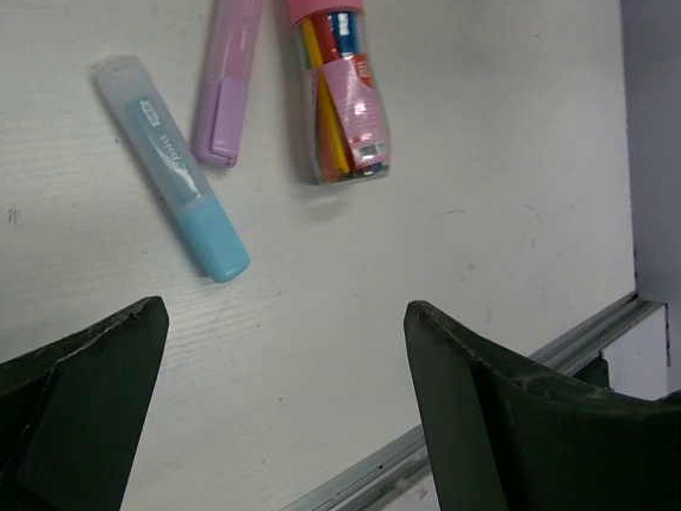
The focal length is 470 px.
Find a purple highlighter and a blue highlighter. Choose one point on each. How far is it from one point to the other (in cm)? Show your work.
Purple highlighter: at (226, 74), depth ≈ 24.1 cm
Blue highlighter: at (170, 167), depth ≈ 22.6 cm
Gap across the image ≈ 5.7 cm
Depth gap = 24.1 - 22.6 = 1.5 cm
Distance = √(gap across the image² + depth gap²) = √(5.7² + 1.5²) = 5.9 cm
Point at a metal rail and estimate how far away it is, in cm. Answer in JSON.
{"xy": [403, 453], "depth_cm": 35.1}
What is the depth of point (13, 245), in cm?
20.2
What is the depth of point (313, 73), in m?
0.259
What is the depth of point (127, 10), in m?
0.225
